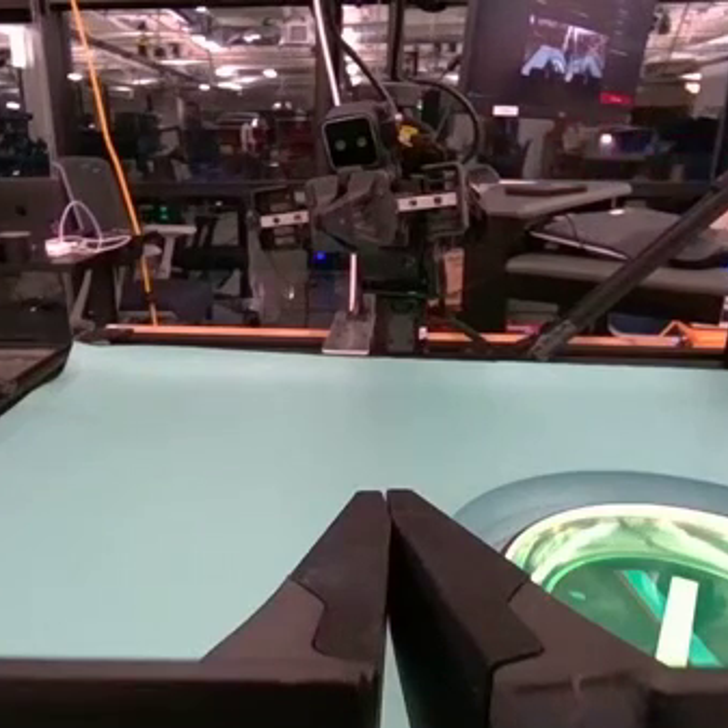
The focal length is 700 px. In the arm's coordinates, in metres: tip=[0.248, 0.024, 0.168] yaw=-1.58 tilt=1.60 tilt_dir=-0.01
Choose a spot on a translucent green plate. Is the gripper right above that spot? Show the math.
Translucent green plate: at (698, 595)
Spot straight below the gripper: below the image
Error right in the image: about 0.185 m
Error up in the image: about 0.200 m
Image right, in the arm's axes = (cos(yaw), sin(yaw)) = (cos(-1.58), sin(-1.58)) = (-0.009, -1.000)
Image up, in the arm's axes = (-sin(yaw), cos(yaw)) = (1.000, -0.009)
Move = error right * image right + error up * image up = 0.185 * (-0.009, -1.000) + 0.200 * (1.000, -0.009) = (0.198, -0.187) m
Target = tip + move = (0.248, 0.024) + (0.198, -0.187) = (0.446, -0.163) m
Distance to move = sqrt(0.198^2 + (-0.187)^2) = 0.272 m
Lined up (within 0.02 m)? 0.272 >= 0.02, so no
